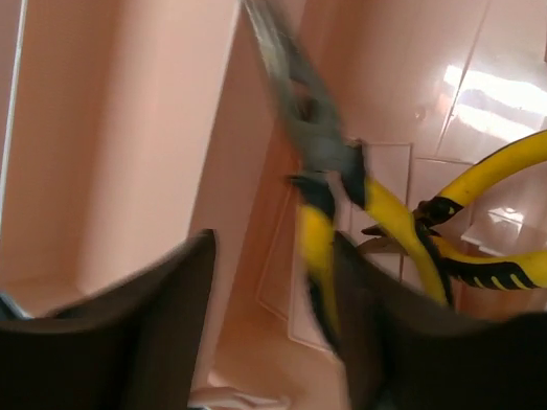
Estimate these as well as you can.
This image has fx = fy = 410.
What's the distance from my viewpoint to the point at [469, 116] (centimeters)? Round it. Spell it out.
twenty-six centimetres
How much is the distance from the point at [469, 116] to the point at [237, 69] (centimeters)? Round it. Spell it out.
sixteen centimetres
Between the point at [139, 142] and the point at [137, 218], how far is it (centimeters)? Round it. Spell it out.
five centimetres
